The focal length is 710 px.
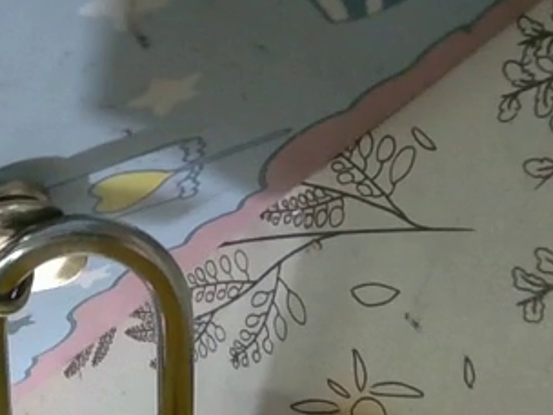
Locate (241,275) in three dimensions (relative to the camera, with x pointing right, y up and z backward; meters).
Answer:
(-0.006, -0.010, -0.107)

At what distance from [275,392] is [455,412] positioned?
27 mm

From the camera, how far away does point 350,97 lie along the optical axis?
0.284 feet

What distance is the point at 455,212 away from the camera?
87 mm

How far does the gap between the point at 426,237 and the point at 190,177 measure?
30mm

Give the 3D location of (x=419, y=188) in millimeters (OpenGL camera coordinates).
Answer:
(17, 2, -90)

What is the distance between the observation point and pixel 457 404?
8.7 centimetres

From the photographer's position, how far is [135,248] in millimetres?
82

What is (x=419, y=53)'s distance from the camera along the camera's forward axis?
0.272 ft

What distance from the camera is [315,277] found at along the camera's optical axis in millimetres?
99

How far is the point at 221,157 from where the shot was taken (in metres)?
0.089

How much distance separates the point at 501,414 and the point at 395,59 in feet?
0.135

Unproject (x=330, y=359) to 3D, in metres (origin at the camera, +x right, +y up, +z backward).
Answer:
(0.007, -0.020, -0.097)

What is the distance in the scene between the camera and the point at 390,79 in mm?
85

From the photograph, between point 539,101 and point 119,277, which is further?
point 119,277

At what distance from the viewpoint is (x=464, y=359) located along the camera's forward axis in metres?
0.086

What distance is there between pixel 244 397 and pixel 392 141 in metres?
0.044

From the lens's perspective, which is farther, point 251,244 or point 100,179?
point 251,244
